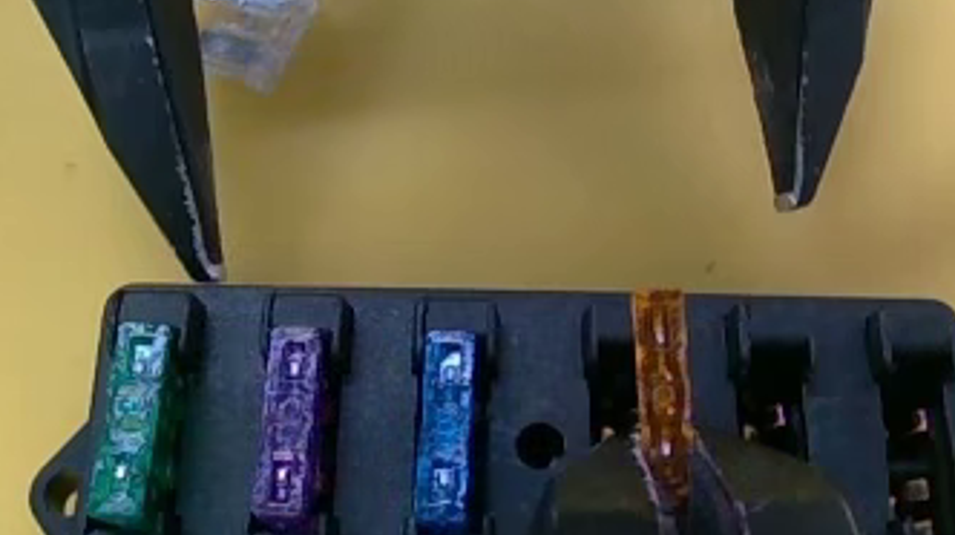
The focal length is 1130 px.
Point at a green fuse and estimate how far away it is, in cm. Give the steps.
Location: (136, 458)
Opposite edges: (123, 527), (157, 325)
Span in the image = sqrt((157 - 123)^2 + (527 - 325)^2) = 205 px
Real span: about 2.1 cm
Distance from the camera = focal length * real span / span in the image = 1130 * 2.1 / 205 = 11.6 cm
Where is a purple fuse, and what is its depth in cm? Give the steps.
Location: (294, 395)
Opposite edges: (285, 533), (295, 329)
Span in the image = sqrt((295 - 285)^2 + (533 - 329)^2) = 204 px
Real span: about 2.1 cm
Distance from the camera = focal length * real span / span in the image = 1130 * 2.1 / 204 = 11.6 cm
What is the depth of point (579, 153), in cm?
16.0
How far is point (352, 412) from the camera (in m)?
0.118
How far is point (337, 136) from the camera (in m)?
0.157
